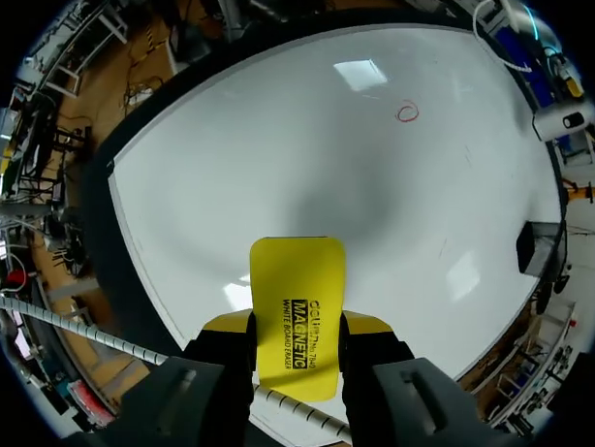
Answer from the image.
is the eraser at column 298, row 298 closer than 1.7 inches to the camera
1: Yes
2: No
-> 2: No
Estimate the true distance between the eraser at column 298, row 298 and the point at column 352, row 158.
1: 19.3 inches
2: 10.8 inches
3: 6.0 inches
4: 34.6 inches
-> 3: 6.0 inches
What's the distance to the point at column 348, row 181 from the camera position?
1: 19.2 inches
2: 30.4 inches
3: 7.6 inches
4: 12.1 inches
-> 3: 7.6 inches
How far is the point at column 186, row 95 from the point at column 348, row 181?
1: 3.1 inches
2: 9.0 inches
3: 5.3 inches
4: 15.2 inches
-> 2: 9.0 inches
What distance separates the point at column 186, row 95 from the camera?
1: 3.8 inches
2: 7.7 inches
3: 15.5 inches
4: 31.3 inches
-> 2: 7.7 inches
